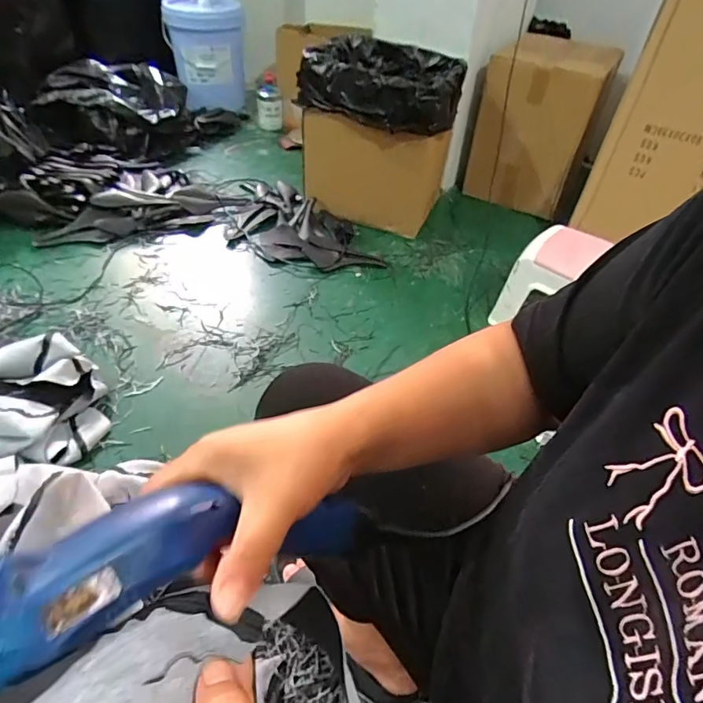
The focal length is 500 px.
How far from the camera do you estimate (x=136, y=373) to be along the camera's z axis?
1.034 metres

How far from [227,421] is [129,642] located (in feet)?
2.643

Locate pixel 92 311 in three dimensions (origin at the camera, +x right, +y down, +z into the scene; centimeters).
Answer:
(-60.6, -9.5, 116.0)

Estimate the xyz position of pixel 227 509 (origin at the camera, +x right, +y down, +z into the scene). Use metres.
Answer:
(-0.064, 0.082, 0.256)

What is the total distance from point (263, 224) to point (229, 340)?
486 millimetres

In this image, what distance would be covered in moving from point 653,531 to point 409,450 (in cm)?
14.2

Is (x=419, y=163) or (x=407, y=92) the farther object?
(x=419, y=163)

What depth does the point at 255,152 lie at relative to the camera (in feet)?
6.110

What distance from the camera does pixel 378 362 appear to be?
43.68 inches

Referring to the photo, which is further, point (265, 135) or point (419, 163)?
point (265, 135)

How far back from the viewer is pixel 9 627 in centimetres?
20.0

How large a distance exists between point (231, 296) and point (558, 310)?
40.09 inches

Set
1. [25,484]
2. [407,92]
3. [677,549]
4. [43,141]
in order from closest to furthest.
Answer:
[677,549] < [25,484] < [407,92] < [43,141]

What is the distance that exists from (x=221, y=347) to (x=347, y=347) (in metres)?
0.282

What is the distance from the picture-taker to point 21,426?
85.4cm

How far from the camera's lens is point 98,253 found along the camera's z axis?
1.330m

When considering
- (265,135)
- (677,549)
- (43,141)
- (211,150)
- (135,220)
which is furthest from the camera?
(265,135)

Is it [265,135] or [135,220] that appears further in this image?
[265,135]

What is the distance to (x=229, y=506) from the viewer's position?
0.257 m

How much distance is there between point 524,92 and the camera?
139.0 cm

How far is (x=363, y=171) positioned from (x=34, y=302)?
95.5cm

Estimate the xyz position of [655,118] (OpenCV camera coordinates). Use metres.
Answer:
(0.745, -0.571, 1.215)

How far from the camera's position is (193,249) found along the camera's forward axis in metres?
1.374
